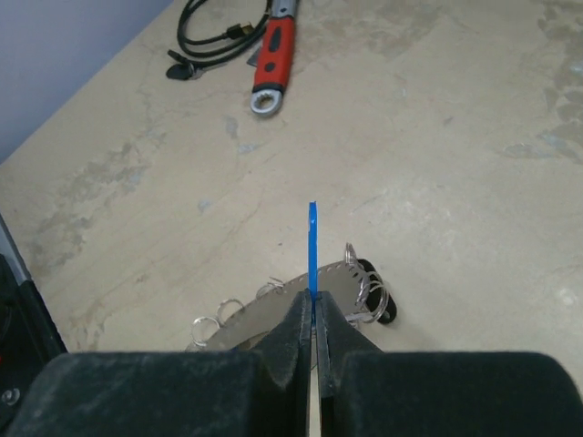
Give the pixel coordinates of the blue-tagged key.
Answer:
[312, 244]

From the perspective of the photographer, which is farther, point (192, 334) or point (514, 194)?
point (192, 334)

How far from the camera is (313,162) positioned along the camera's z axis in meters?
0.358

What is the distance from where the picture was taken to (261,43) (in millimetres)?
440

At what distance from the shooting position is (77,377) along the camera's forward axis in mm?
34

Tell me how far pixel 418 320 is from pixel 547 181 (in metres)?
0.136

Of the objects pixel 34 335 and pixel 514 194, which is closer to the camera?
pixel 514 194

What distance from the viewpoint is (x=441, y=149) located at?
0.313 meters

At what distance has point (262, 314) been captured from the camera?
0.977ft

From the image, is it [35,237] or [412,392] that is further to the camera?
[35,237]

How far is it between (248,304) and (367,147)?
16.7 centimetres

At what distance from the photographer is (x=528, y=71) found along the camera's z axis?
31.4cm

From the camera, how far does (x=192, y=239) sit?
372mm

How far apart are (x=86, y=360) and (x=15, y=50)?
654mm

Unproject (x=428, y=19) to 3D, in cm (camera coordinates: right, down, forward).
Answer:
(13.6, -19.7, 38.4)

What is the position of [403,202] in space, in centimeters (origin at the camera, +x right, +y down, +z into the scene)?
(8.8, -1.2, 30.5)

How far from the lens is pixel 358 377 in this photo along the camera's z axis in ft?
0.110

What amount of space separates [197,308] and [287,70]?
0.257 m
